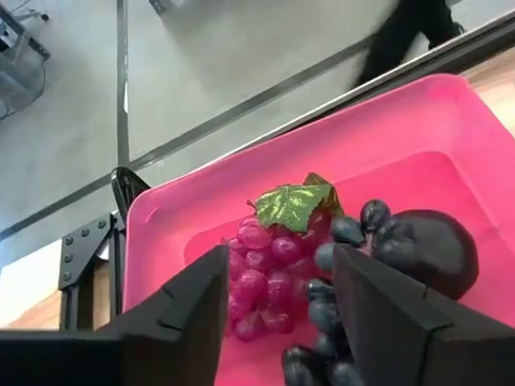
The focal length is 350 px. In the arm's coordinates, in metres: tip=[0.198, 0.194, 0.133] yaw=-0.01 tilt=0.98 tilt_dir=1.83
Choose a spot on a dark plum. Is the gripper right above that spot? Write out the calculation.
Dark plum: at (428, 250)
Going straight down, the gripper lands at: (329, 314)
Offset right in the image ≈ 0.054 m
Offset up in the image ≈ 0.036 m
Image right, in the arm's axes = (cos(yaw), sin(yaw)) = (cos(-0.01), sin(-0.01)) = (1.000, -0.010)
Image up, in the arm's axes = (-sin(yaw), cos(yaw)) = (0.010, 1.000)
Move = offset right × image right + offset up × image up = 0.054 × (1.000, -0.010) + 0.036 × (0.010, 1.000) = (0.054, 0.035) m
New position = tip + move = (0.198, 0.194) + (0.054, 0.035) = (0.252, 0.229) m
Length of the move = √(0.054² + 0.035²) = 0.064 m
Lined up (within 0.02 m)? 0.064 ≥ 0.02, so no
